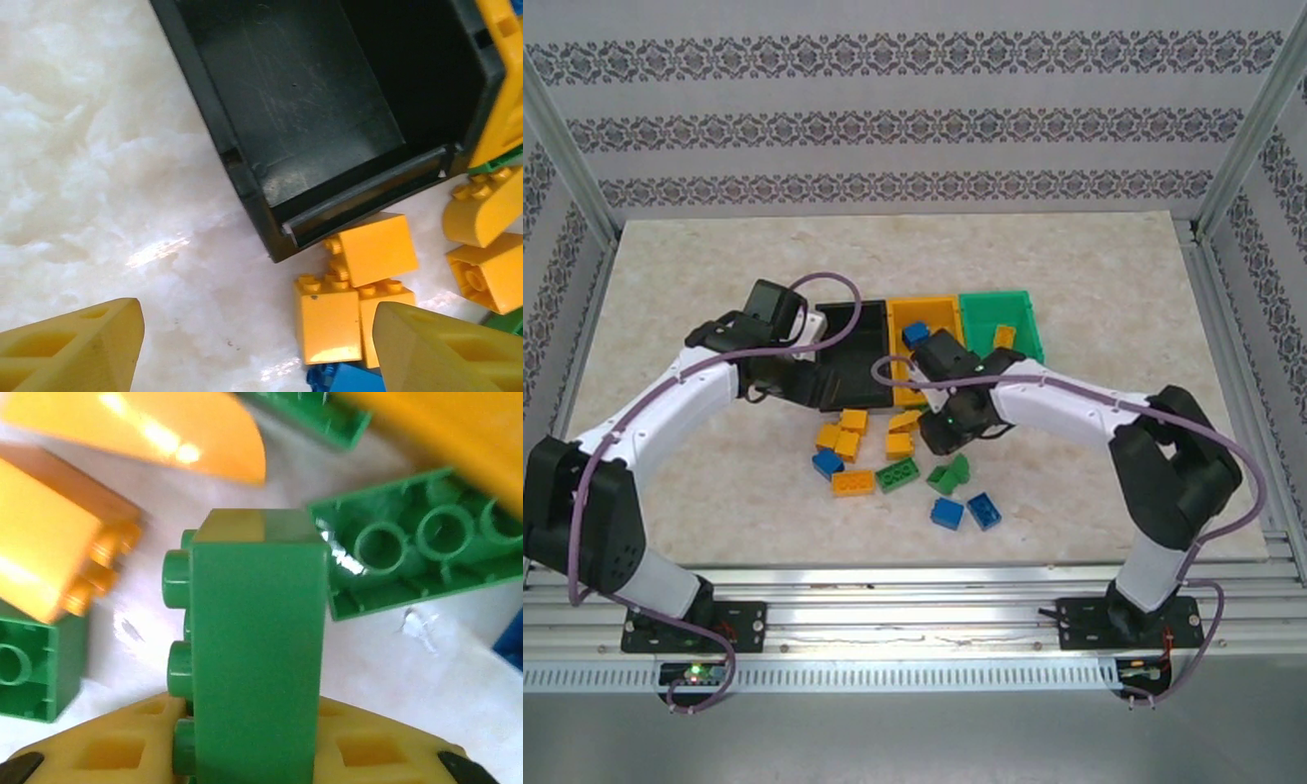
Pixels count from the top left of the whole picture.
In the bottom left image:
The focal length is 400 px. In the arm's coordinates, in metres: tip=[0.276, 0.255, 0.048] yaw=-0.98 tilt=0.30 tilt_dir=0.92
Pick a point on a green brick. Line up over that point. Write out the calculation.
Green brick: pixel (254, 638)
Spot straight below the gripper: (247, 648)
Offset right in the image ≈ 0.006 m
Offset up in the image ≈ 0.032 m
Image right, in the arm's axes = (cos(yaw), sin(yaw)) = (cos(-0.98), sin(-0.98)) = (0.557, -0.830)
Image up, in the arm's axes = (-sin(yaw), cos(yaw)) = (0.830, 0.557)
Move = offset right × image right + offset up × image up = 0.006 × (0.557, -0.830) + 0.032 × (0.830, 0.557) = (0.030, 0.013) m
Target = tip + move = (0.276, 0.255) + (0.030, 0.013) = (0.306, 0.268) m
Distance to move = √(0.030² + 0.013²) = 0.033 m
Lined up before moving (within 0.02 m)? 0.033 ≥ 0.02, so no
